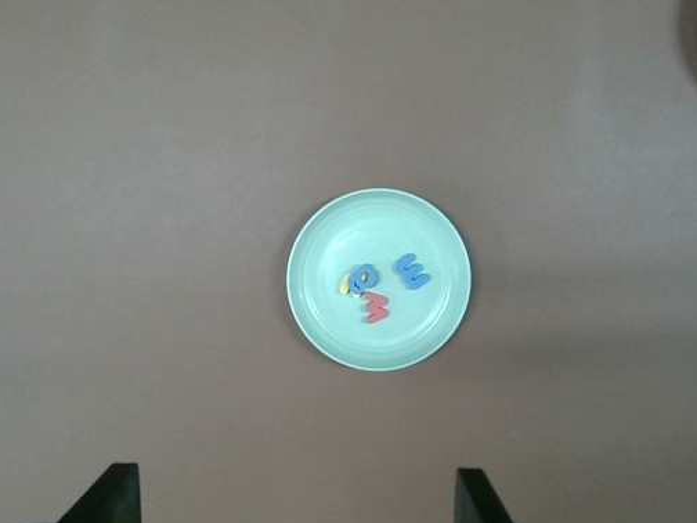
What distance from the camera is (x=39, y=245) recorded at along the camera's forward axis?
609mm

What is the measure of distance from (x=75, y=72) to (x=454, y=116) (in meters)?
0.423

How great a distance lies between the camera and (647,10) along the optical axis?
590 millimetres

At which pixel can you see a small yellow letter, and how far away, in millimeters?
(345, 287), 602 millimeters

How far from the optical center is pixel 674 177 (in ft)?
1.970

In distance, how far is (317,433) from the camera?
620 mm

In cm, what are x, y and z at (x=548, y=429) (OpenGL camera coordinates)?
(23.2, -19.6, -61.8)

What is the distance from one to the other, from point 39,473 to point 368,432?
1.332 feet

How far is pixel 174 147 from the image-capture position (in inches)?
23.69

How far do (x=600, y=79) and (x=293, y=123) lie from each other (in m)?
0.336

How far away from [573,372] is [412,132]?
328mm

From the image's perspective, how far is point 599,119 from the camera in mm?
597

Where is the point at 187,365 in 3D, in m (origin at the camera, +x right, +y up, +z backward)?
(-0.189, -0.123, -0.617)

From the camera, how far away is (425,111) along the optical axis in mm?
598

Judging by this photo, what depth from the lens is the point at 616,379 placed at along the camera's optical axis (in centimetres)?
61.4
